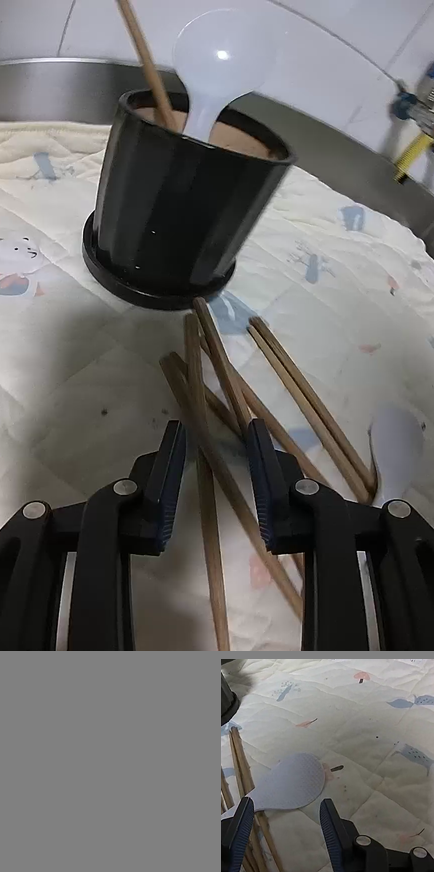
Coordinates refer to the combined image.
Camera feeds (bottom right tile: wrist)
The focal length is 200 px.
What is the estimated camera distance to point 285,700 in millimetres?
309

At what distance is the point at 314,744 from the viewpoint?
0.248 m

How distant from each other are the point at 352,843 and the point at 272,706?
27.9cm

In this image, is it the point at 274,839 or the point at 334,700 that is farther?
the point at 334,700

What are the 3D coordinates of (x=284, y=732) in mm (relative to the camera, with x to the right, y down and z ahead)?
(-59, -46, 267)

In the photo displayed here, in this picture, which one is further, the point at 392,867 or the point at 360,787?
the point at 360,787

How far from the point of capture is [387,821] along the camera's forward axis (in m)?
0.180

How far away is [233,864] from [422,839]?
0.166m

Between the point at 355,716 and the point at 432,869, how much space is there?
230mm

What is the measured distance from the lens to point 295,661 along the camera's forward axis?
14.05 inches

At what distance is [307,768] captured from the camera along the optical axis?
22.7cm

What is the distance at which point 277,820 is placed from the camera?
0.634ft

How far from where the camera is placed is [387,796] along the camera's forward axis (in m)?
0.194

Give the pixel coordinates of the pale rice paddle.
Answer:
(293,781)

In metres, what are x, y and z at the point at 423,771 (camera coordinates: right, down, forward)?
(0.109, 0.008, 0.204)

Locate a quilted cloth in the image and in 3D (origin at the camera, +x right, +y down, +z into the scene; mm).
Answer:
(348, 708), at (33, -82, 277)

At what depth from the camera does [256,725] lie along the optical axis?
28.5 centimetres

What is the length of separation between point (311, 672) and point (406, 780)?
26.4 centimetres

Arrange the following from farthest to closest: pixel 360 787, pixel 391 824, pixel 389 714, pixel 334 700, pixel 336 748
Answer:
pixel 334 700
pixel 389 714
pixel 336 748
pixel 360 787
pixel 391 824
